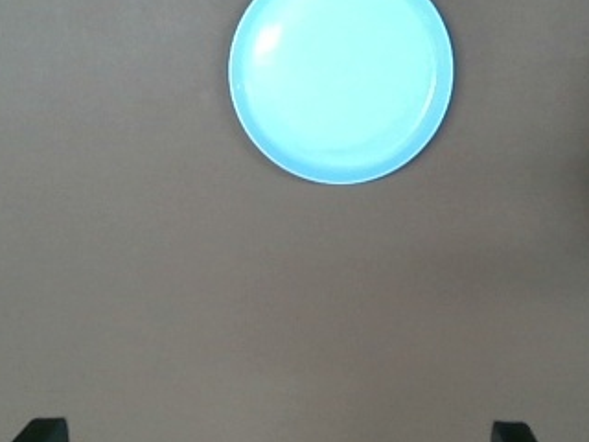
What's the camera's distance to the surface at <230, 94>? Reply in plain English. 24.2 inches from the camera.
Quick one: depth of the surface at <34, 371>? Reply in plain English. The surface at <34, 371> sits about 26.8 inches away.
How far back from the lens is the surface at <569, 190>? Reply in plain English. The depth is 23.9 inches.
